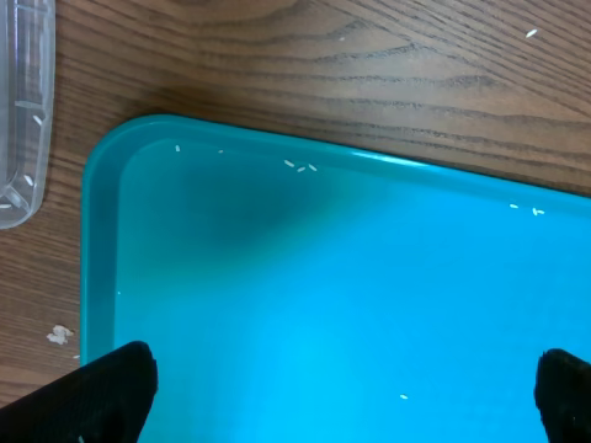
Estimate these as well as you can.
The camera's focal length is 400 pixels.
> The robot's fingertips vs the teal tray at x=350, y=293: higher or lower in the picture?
Lower
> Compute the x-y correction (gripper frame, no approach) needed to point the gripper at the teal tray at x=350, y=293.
0.3 cm to the right; 9.2 cm down
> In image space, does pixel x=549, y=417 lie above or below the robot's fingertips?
Below
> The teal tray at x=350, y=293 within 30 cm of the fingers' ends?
Yes
